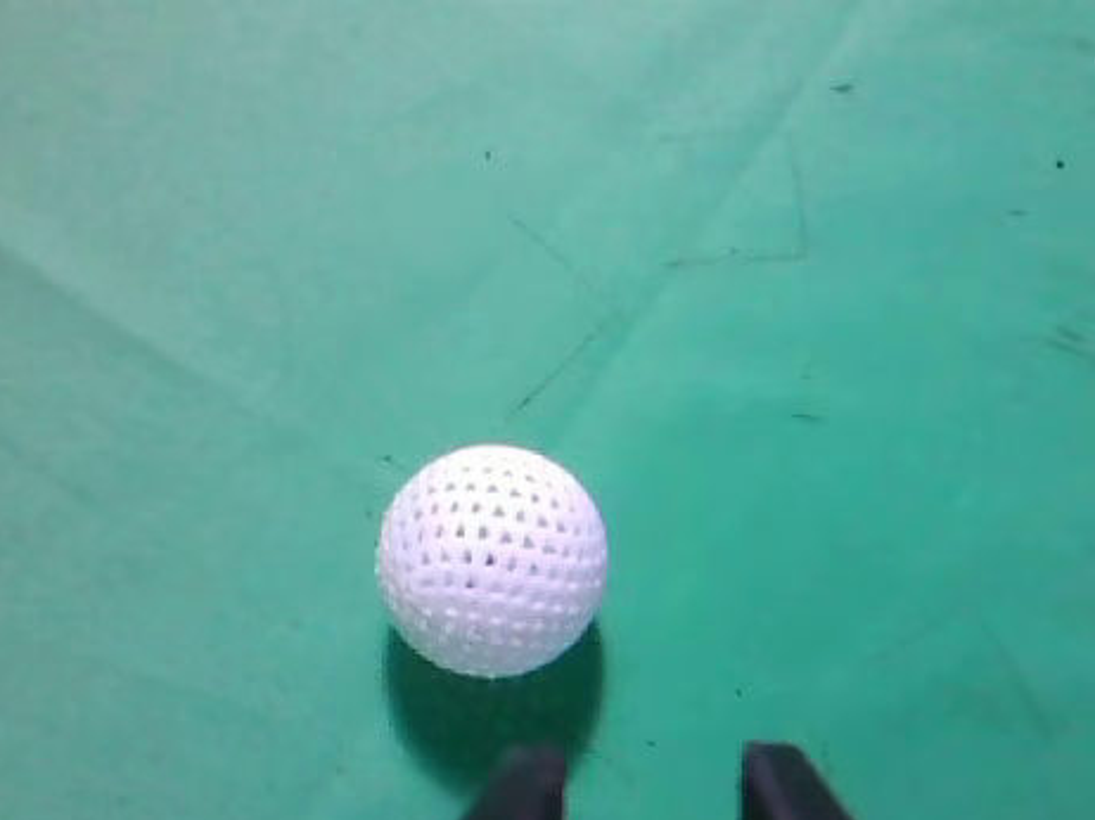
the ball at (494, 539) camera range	18.5 centimetres.
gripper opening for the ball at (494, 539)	3.8 centimetres.
